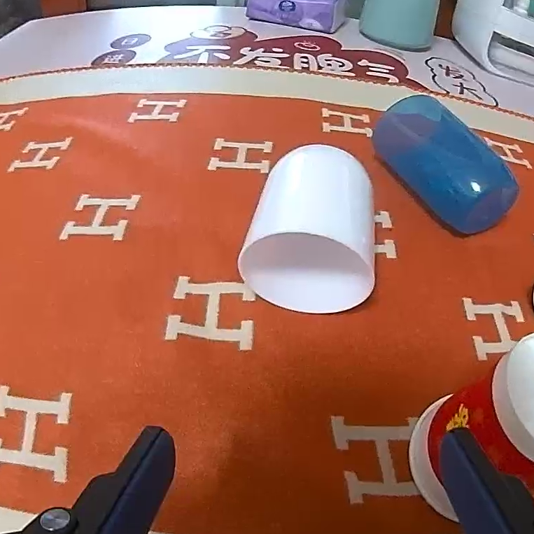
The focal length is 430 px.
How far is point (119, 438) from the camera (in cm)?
18.5
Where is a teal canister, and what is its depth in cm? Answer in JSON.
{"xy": [400, 5], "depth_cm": 49.8}
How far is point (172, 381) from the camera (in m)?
0.207
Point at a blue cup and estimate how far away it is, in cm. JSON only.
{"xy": [447, 164], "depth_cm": 27.7}
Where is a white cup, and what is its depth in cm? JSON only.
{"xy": [312, 231], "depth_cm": 20.1}
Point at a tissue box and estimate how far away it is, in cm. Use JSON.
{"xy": [294, 3], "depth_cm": 51.4}
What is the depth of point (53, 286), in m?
0.228
